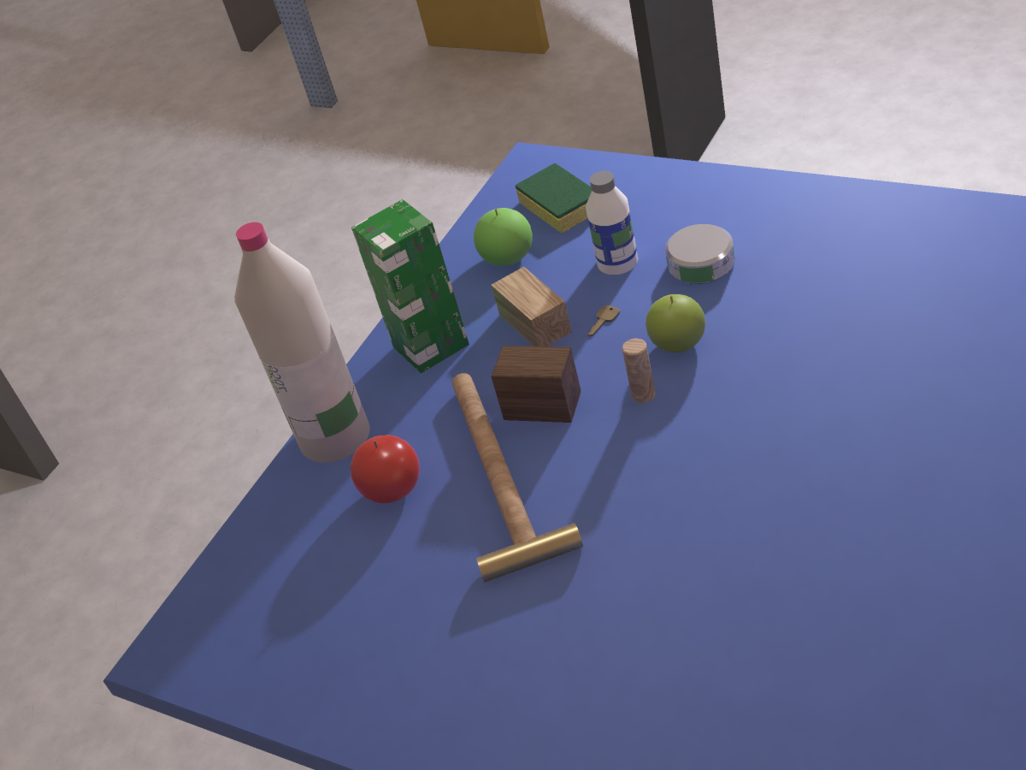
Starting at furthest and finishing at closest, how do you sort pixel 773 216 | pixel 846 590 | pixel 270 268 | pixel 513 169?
pixel 513 169, pixel 773 216, pixel 270 268, pixel 846 590

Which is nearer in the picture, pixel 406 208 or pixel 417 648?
pixel 417 648

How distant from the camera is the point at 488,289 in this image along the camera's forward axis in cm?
178.9

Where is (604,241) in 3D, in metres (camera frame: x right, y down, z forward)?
(0.115, -0.181, 1.724)

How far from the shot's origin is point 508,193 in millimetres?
1940

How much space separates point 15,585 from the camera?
8.696 feet

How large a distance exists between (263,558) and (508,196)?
0.677 meters

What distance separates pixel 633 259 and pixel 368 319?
53.77 inches

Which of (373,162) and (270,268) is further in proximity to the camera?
(373,162)

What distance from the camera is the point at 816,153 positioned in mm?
3143

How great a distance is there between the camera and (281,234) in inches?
131.82

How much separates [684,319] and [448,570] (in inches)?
15.91

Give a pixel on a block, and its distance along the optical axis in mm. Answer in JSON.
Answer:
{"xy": [536, 383], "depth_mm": 1544}

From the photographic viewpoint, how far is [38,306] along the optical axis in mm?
3336

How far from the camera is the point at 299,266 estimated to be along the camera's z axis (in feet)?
4.855

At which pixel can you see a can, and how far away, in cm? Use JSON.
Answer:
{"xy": [699, 253], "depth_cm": 169.8}

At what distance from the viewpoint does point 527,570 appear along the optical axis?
1431 mm

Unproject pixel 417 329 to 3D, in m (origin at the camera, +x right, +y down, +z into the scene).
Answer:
(-0.116, -0.067, 1.655)

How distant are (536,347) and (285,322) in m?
0.292
